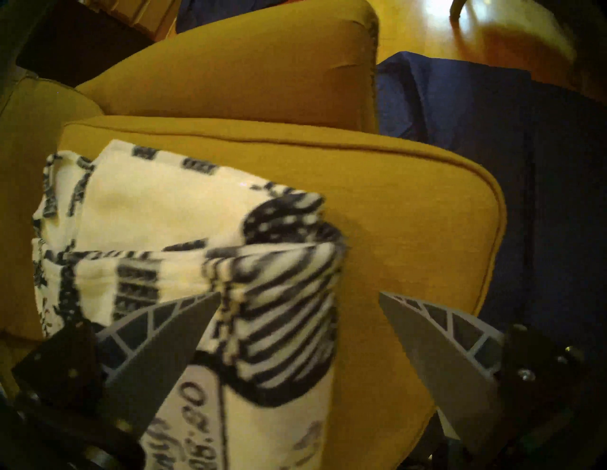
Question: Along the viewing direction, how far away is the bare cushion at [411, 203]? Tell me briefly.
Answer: The range from the camera to the bare cushion at [411, 203] is 16.2 centimetres.

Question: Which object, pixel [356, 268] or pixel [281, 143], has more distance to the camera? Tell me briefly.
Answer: Of pixel [356, 268] and pixel [281, 143], the one farther from the camera is pixel [281, 143].

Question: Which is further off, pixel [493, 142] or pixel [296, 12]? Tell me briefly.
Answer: Of pixel [493, 142] and pixel [296, 12], the more remote from the camera is pixel [493, 142].

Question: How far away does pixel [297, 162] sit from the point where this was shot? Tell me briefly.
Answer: In camera coordinates, pixel [297, 162] has a depth of 19.0 centimetres.

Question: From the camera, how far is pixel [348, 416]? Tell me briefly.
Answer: Pixel [348, 416] lies at roughly 16.0 centimetres from the camera.

